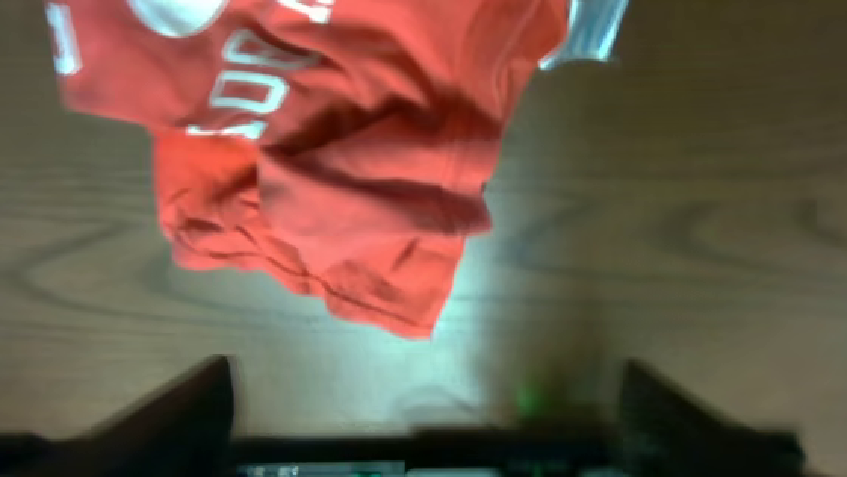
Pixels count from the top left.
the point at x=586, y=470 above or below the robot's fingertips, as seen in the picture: Below
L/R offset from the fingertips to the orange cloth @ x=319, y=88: Left 47 mm
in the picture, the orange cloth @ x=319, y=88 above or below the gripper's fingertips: Above
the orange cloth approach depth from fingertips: 147 mm
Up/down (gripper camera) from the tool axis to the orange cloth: Up
